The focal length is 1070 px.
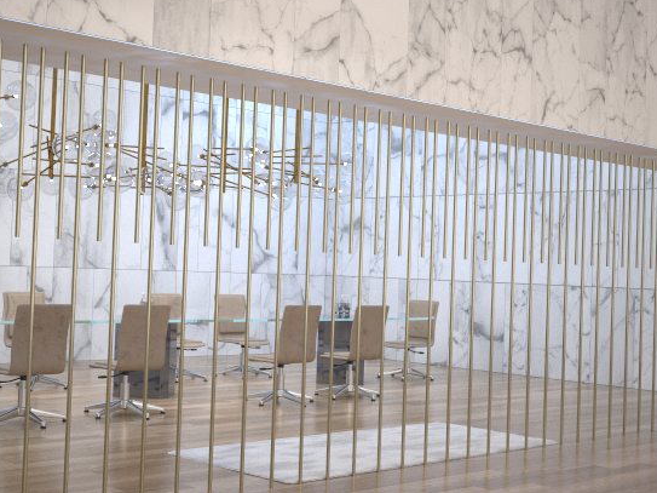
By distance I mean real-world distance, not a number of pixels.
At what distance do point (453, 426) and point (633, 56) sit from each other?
138 inches

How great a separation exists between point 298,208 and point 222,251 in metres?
9.49

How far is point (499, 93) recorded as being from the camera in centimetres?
772

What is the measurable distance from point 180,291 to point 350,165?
426 cm

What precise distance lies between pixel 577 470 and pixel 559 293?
6916 millimetres

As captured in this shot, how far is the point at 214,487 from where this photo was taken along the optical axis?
21.6ft

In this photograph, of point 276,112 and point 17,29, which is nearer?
point 17,29

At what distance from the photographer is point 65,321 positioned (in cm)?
881

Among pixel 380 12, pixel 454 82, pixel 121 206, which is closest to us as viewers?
pixel 380 12

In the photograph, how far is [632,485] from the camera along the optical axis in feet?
23.6

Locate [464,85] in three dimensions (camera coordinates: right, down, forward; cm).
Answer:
(94, -112, 744)

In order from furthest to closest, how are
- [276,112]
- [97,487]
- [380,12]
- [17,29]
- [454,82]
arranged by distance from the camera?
[276,112] → [454,82] → [380,12] → [97,487] → [17,29]

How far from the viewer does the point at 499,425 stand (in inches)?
384

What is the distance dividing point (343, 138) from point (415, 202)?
1.94 meters

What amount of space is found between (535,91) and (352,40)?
1940 mm

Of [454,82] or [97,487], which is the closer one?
[97,487]

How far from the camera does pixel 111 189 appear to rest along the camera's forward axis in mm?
10192

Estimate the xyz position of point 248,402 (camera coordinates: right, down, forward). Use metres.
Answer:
(-0.80, 1.55, 10.69)

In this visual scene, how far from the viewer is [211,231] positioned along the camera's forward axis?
629 inches

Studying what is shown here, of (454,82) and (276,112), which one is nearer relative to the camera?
(454,82)

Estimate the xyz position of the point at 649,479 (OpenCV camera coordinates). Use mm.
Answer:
(2200, 1594, 7433)

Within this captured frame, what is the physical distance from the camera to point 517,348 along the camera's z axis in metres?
14.8

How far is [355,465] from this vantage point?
7.12 m
